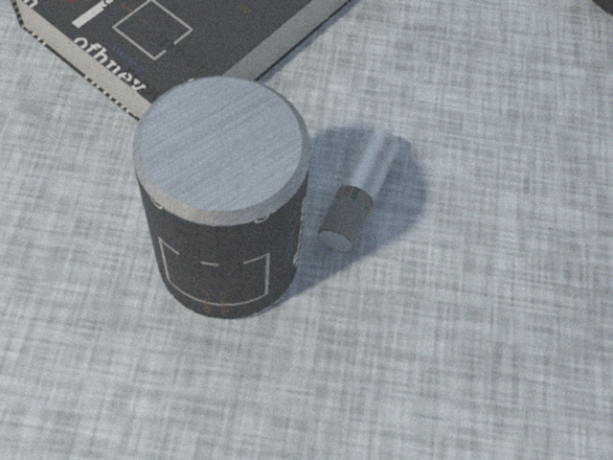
the depth at the battery seen at (358, 191)?
1: 7.8 in
2: 80.8 in
3: 37.1 in
4: 17.0 in

4

Give the depth of the can seen at (223, 193) relative to the camera.
1: 20.2 in
2: 12.8 in

2

What distance separates the spot at (131, 174) from the camera?
1: 38.1 in
2: 17.9 in

2

Camera-to-spot at (192, 241) range?
1: 6.7 in
2: 13.3 in
3: 3.4 in
4: 1.7 in

2

